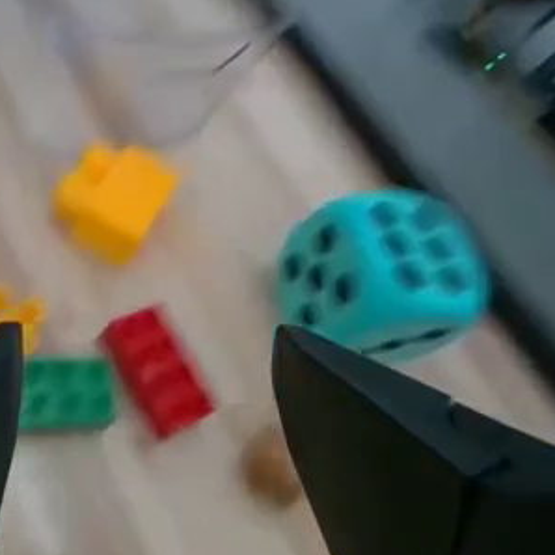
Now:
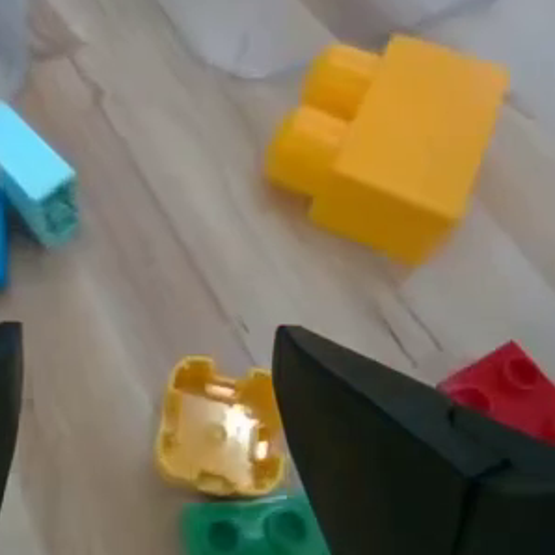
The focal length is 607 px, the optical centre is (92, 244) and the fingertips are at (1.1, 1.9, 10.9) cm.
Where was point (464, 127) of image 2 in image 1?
[151, 199]
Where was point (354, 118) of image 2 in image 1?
[100, 184]
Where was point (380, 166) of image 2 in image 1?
[108, 210]
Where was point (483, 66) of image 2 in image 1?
[167, 170]
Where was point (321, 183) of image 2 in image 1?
[79, 215]
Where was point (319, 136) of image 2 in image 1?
[82, 190]
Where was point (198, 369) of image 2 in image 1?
out of view
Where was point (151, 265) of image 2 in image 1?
out of view
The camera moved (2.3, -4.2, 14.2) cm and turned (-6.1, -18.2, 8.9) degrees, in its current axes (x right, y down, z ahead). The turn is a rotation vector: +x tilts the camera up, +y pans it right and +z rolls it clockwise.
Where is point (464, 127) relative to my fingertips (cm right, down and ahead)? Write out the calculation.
Match in image 1: (151, 199)
Lens distortion: small
With the camera's turn undone = (151, 199) rotated by (6.1, 18.2, -8.9) degrees = (347, 101)
Parallax in x = 347 - 464 = -117 px
Pixels from centre = 347 - 92 = 255 px
Depth = (focal length × move right - pixels from centre × move ahead) / parallax = (607 × 2.3 - 255 × 14.2) / (-117) = (1396.1 - 3621) / (-117) = -2224.9 / (-117) = 19.0 cm
Right of the camera ≈ 11.8 cm
Down from the camera ≈ -3.7 cm
From the fingertips = (right, down, depth) - fingertips = (11.8, -3.7, 19.0) - (1.1, 1.9, 10.9) = (10.7, -5.6, 8.1) cm
Between the fingers? no
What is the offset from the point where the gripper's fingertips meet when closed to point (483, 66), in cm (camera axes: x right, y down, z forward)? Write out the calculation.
Match in image 1: (167, 170)
Lens distortion: small
With the camera's turn undone = (167, 170) rotated by (6.1, 18.2, -8.9) degrees = (362, 64)
Parallax in x = 362 - 483 = -121 px
Pixels from centre = 362 - 92 = 270 px
Depth = (focal length × move right - pixels from centre × move ahead) / parallax = (607 × 2.3 - 270 × 14.2) / (-121) = (1396.1 - 3834) / (-121) = -2437.9 / (-121) = 20.1 cm
Right of the camera ≈ 13.1 cm
Down from the camera ≈ -6.0 cm
From the fingertips = (right, down, depth) - fingertips = (13.1, -6.0, 20.1) - (1.1, 1.9, 10.9) = (12.0, -7.9, 9.2) cm
Between the fingers? no
